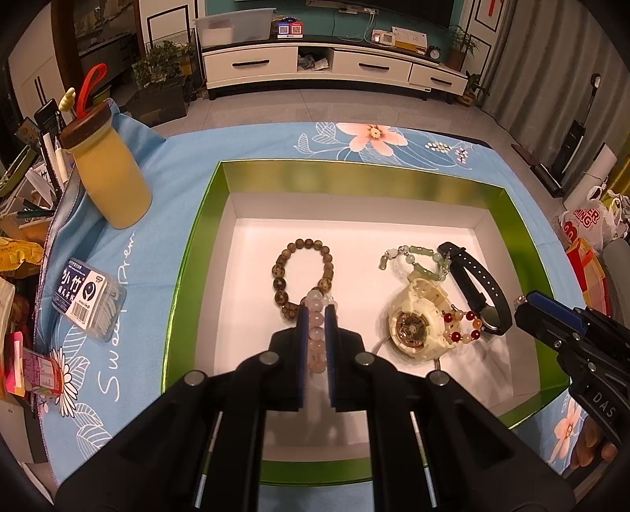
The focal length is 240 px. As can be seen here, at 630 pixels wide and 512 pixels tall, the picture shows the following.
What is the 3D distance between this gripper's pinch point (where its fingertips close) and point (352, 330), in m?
0.064

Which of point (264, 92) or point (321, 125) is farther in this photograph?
point (264, 92)

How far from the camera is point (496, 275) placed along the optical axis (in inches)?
7.95

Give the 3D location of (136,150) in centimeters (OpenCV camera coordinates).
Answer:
(-24.8, -13.8, 24.7)

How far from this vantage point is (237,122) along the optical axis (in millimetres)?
1162

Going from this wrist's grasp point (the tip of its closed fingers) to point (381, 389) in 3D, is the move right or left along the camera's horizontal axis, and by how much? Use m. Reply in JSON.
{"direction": "right", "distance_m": 0.020}

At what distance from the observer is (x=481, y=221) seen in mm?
228

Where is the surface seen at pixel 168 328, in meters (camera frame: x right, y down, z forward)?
(-0.074, 0.040, 0.102)

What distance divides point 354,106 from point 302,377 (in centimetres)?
162.5

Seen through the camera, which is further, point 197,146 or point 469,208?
point 197,146

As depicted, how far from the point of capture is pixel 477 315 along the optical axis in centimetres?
18.5

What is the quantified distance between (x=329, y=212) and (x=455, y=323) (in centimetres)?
14.9

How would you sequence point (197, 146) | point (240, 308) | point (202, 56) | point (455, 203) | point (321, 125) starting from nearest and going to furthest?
point (240, 308), point (455, 203), point (197, 146), point (321, 125), point (202, 56)

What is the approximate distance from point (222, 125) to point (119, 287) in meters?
1.256

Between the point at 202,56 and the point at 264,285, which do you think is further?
the point at 202,56

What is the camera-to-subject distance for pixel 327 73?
1.323m

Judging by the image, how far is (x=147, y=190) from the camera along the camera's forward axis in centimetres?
23.3

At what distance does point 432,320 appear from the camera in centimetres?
14.0

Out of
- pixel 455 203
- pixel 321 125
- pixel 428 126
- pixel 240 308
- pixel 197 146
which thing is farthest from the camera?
pixel 428 126

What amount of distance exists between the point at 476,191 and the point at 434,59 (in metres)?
2.008

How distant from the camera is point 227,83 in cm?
123.4

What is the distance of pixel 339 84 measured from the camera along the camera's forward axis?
1.444m

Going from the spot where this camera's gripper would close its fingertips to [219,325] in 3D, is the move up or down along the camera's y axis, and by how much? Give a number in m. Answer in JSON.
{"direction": "down", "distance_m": 0.025}

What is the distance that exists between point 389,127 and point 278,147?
0.187m

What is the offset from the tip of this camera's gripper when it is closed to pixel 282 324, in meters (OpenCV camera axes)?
(-0.024, 0.023, 0.049)

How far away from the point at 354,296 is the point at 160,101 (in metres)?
1.615

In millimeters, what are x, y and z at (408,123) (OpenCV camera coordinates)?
(597, -809, 1314)
